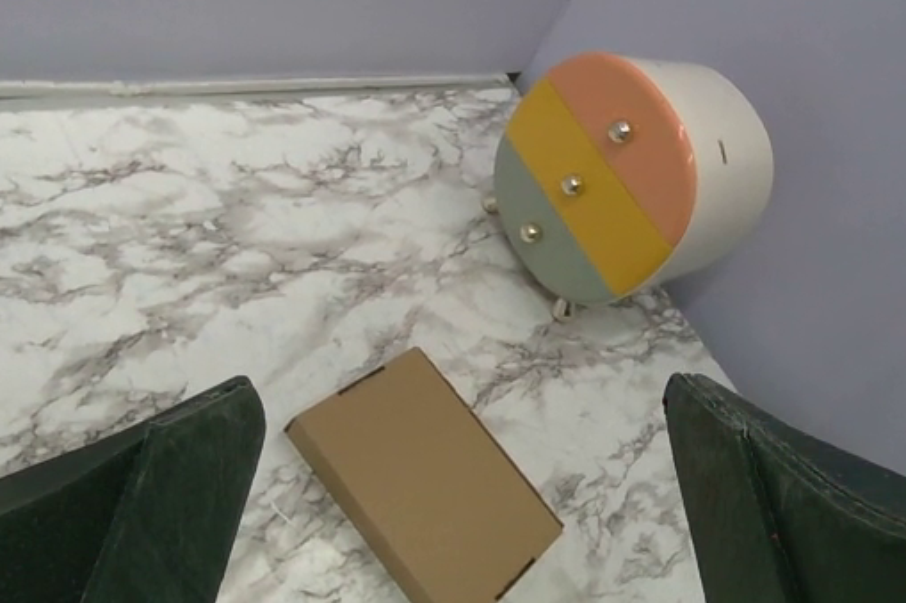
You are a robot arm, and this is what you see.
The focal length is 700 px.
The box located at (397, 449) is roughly 133 mm across.
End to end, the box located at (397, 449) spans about 197 mm.
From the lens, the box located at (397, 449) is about 542 mm away.
